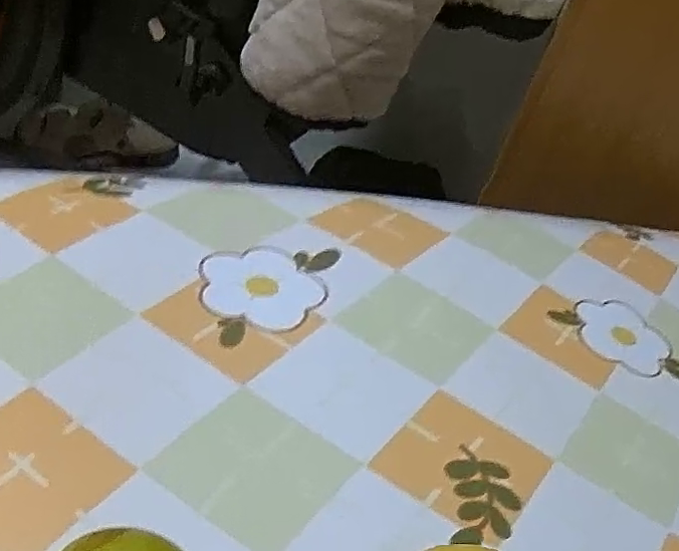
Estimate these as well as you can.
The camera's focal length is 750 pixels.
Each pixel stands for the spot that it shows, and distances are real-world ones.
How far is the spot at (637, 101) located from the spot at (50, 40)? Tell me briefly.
Best guess: 82.2 cm.
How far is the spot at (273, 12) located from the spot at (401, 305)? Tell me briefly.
Best guess: 46.3 cm.
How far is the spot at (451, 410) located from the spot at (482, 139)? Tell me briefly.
Best guess: 91.1 cm.
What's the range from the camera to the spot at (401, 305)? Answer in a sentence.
I'd estimate 33.6 cm.
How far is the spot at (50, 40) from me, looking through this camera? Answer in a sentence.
I'd estimate 100.3 cm.
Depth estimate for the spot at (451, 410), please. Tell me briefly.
Maybe 29.2 cm.
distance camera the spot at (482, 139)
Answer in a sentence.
It's roughly 114.5 cm from the lens.
